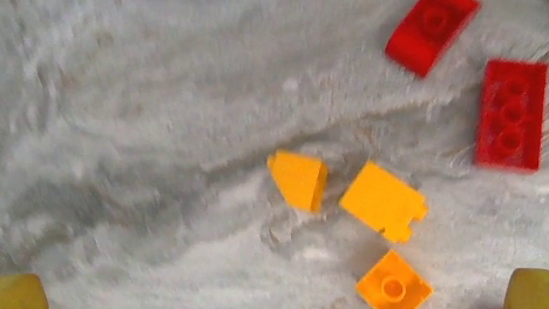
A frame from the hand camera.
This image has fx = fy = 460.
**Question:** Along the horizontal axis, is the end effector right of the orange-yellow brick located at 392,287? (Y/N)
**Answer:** N.

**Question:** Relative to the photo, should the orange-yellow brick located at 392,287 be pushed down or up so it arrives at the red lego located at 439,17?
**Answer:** up

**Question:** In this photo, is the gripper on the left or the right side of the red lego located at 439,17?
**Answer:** left

